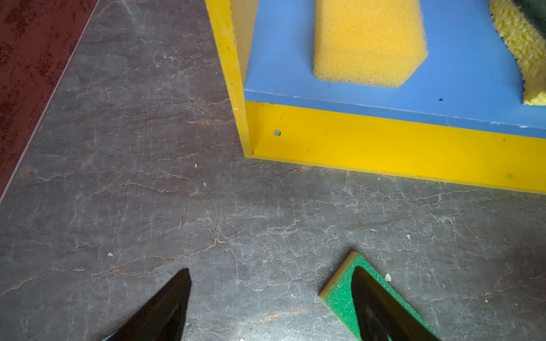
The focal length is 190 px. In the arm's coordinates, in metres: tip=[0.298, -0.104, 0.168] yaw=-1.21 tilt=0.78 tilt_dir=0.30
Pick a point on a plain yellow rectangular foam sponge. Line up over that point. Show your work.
Plain yellow rectangular foam sponge: at (370, 41)
Going straight down, the gripper lands at: (265, 251)
Gap right in the picture ≈ 0.064 m
Gap up in the picture ≈ 0.129 m
Picture right, in the arm's axes = (cos(yaw), sin(yaw)) = (cos(-1.21), sin(-1.21)) = (0.353, -0.936)
Picture up, in the arm's axes = (-sin(yaw), cos(yaw)) = (0.936, 0.353)
Move = gap right × picture right + gap up × picture up = 0.064 × (0.353, -0.936) + 0.129 × (0.936, 0.353) = (0.143, -0.014) m
Goal = tip + move = (0.298, -0.104) + (0.143, -0.014) = (0.441, -0.118) m
Distance to move = √(0.143² + (-0.014)²) = 0.144 m
Lined up before moving (within 0.02 m)? 0.144 ≥ 0.02, so no
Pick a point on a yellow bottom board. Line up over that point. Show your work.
Yellow bottom board: at (327, 139)
Going straight down, the gripper lands at: (265, 251)
Gap right in the picture ≈ 0.090 m
Gap up in the picture ≈ 0.141 m
Picture right, in the arm's axes = (cos(yaw), sin(yaw)) = (cos(-1.21), sin(-1.21)) = (0.353, -0.936)
Picture up, in the arm's axes = (-sin(yaw), cos(yaw)) = (0.936, 0.353)
Move = gap right × picture right + gap up × picture up = 0.090 × (0.353, -0.936) + 0.141 × (0.936, 0.353) = (0.164, -0.034) m
Goal = tip + move = (0.298, -0.104) + (0.164, -0.034) = (0.462, -0.138) m
Distance to move = √(0.164² + (-0.034)²) = 0.167 m
Lined up before moving (within 0.02 m)? 0.167 ≥ 0.02, so no
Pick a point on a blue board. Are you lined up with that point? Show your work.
Blue board: at (467, 74)
Going straight down, the gripper lands at: (265, 251)
Gap right in the picture ≈ 0.159 m
Gap up in the picture ≈ 0.132 m
Picture right, in the arm's axes = (cos(yaw), sin(yaw)) = (cos(-1.21), sin(-1.21)) = (0.353, -0.936)
Picture up, in the arm's axes = (-sin(yaw), cos(yaw)) = (0.936, 0.353)
Move = gap right × picture right + gap up × picture up = 0.159 × (0.353, -0.936) + 0.132 × (0.936, 0.353) = (0.180, -0.102) m
Goal = tip + move = (0.298, -0.104) + (0.180, -0.102) = (0.478, -0.206) m
Distance to move = √(0.180² + (-0.102)²) = 0.207 m
Lined up (within 0.02 m)? 0.207 ≥ 0.02, so no
